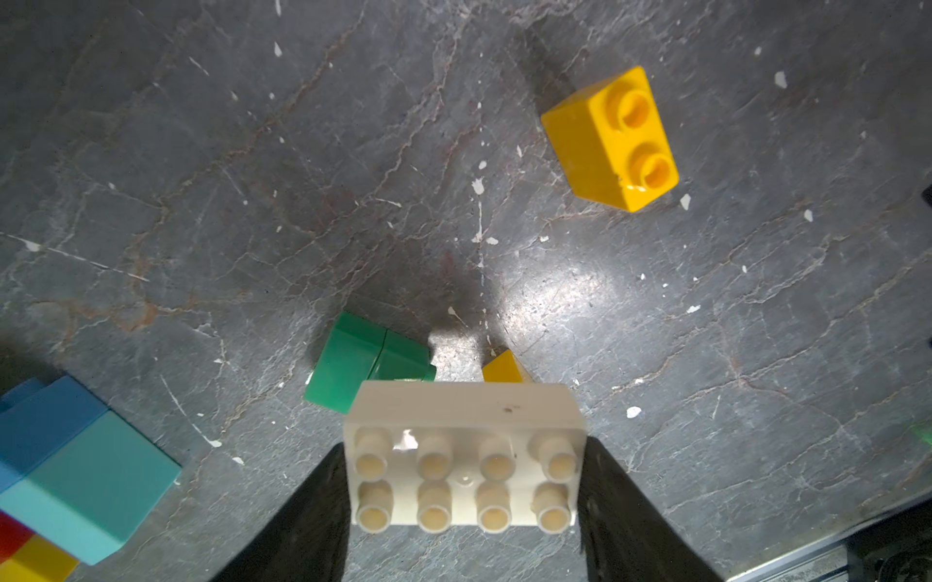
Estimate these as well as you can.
The real width of the green lego brick @ (351, 352) is roughly 1.9 cm.
